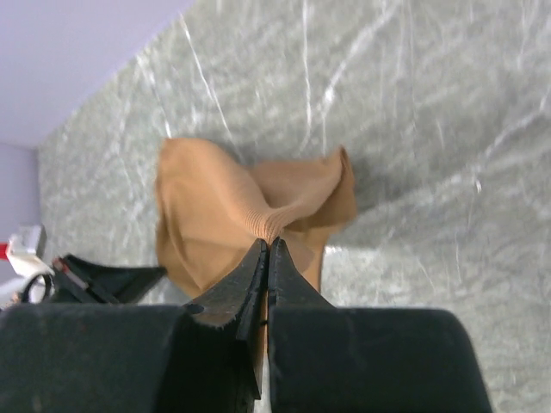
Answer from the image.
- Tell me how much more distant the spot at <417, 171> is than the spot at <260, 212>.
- approx. 0.147 meters
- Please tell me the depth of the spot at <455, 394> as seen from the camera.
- approx. 0.029 meters
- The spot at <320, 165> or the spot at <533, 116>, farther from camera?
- the spot at <320, 165>
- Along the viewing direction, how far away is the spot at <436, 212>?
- approx. 0.315 meters
